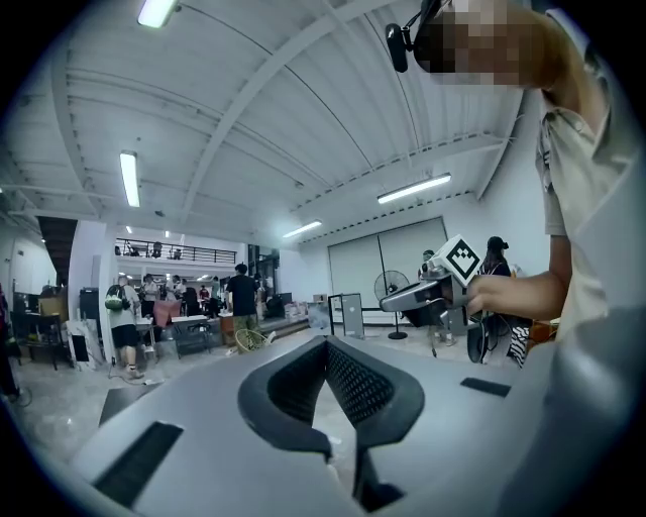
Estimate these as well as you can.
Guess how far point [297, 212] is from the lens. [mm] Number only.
3146
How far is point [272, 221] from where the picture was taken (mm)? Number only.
3501
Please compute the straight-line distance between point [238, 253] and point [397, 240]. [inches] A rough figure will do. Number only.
243
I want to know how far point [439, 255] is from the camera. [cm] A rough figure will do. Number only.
22
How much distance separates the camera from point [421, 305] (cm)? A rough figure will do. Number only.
22
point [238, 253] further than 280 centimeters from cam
Yes
